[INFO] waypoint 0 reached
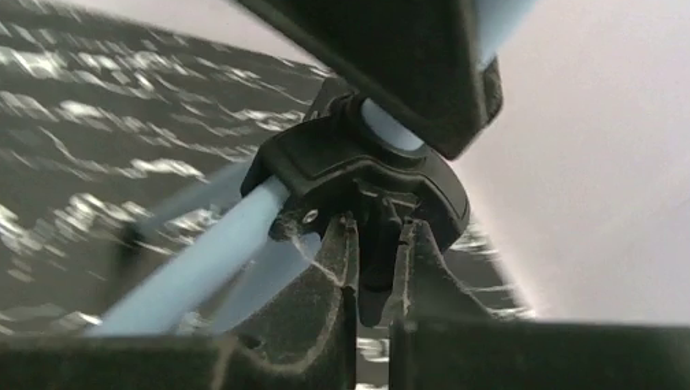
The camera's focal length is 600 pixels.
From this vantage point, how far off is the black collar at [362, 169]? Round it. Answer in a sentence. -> It's roughly 0.14m from the lens.
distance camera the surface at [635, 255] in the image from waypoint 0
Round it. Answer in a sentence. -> I'd say 0.57m.
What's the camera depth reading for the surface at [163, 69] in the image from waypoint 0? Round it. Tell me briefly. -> Maybe 0.60m.
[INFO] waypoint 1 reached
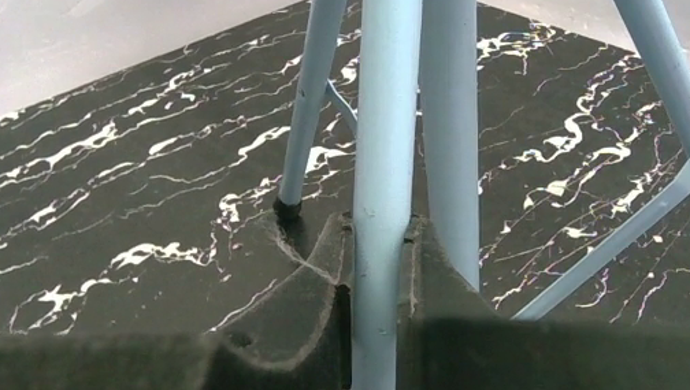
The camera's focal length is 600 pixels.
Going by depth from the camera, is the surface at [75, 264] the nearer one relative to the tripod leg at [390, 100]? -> No.
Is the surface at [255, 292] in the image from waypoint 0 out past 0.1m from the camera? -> Yes.
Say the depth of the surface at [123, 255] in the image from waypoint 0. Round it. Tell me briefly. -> About 0.44m.
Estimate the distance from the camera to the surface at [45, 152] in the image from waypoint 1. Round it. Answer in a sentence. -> I'd say 0.51m.
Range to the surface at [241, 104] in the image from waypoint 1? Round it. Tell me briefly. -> Close to 0.55m.
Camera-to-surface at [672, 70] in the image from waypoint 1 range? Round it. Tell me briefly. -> 0.19m from the camera.
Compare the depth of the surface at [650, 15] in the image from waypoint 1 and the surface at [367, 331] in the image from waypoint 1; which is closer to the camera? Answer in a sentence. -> The nearer one is the surface at [367, 331] in the image from waypoint 1.
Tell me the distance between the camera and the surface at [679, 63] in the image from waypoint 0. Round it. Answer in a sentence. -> That's 0.55m.
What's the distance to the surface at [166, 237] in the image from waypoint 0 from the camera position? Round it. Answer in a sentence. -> The camera is 0.47m from the surface at [166, 237] in the image from waypoint 0.
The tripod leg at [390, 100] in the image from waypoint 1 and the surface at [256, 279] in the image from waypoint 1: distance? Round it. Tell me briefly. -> roughly 0.28m
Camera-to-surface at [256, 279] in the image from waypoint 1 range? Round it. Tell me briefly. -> Looks like 0.39m.
